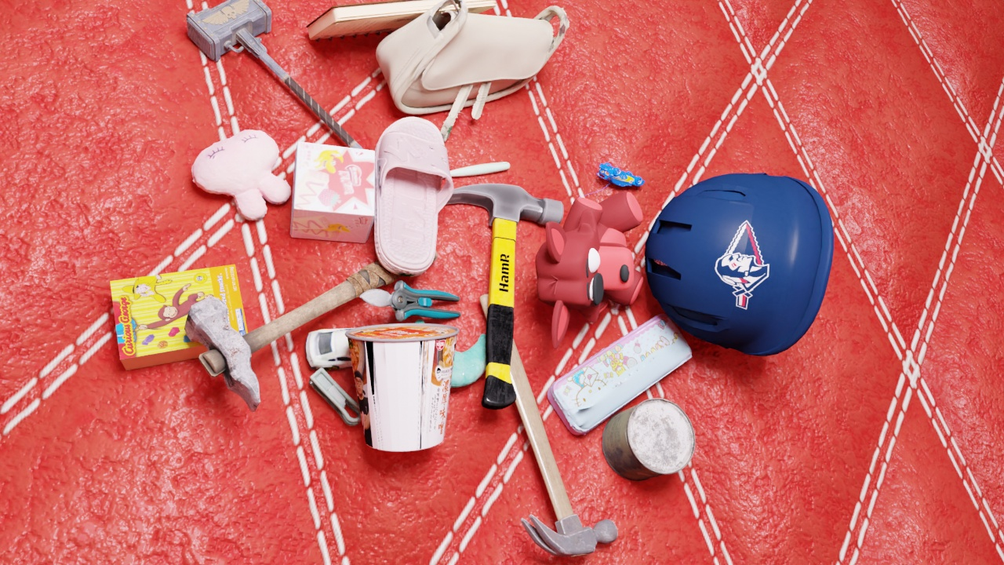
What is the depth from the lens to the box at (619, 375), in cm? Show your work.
Edge pixels: (558, 415), (680, 333)
Physical size across the view ≈ 19.0 cm
Size in the image = √((680 − 558)² + (415 − 333)²) = 147 px
Focal length ≈ 720 px
Distance = focal length × physical size / size in the image = 720 × 19.0 / 147 = 93.1 cm
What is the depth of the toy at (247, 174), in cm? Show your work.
Edge pixels: (194, 182), (277, 146)
Physical size across the view ≈ 11.1 cm
Size in the image = √((277 − 194)² + (182 − 146)²) = 90 px
Distance = focal length × physical size / size in the image = 720 × 11.1 / 90 = 88.8 cm
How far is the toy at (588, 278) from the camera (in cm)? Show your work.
Edge pixels: (628, 191), (555, 346)
Physical size across the view ≈ 21.6 cm
Size in the image = √((628 − 555)² + (346 − 191)²) = 171 px
Distance = focal length × physical size / size in the image = 720 × 21.6 / 171 = 90.9 cm
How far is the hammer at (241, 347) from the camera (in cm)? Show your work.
Edge pixels: (251, 409), (411, 274)
Physical size across the view ≈ 23.9 cm
Size in the image = √((411 − 251)² + (409 − 274)²) = 209 px
Distance = focal length × physical size / size in the image = 720 × 23.9 / 209 = 82.3 cm
